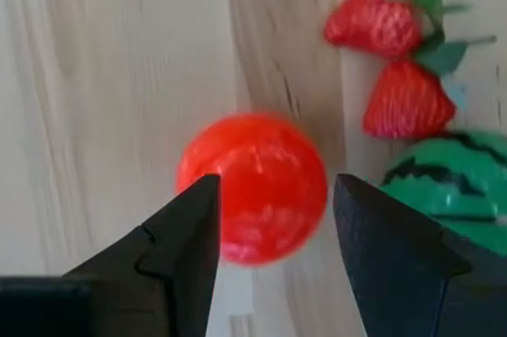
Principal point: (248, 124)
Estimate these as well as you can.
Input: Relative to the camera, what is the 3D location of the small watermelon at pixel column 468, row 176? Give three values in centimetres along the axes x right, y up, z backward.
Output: (7.2, -1.7, -13.4)
